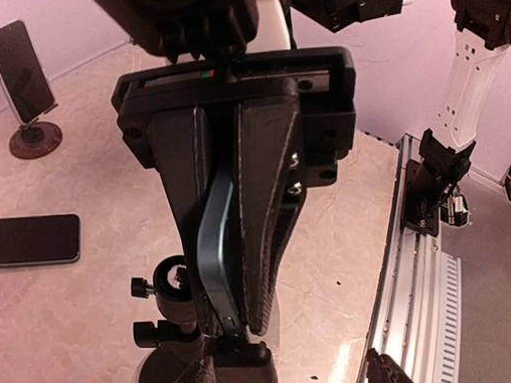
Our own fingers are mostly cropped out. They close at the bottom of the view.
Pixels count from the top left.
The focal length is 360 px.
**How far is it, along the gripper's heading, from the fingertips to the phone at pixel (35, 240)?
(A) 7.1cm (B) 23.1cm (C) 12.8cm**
B

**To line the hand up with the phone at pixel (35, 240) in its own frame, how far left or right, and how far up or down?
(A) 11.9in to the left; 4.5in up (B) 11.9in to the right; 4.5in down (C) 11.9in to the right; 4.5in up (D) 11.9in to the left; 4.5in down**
D

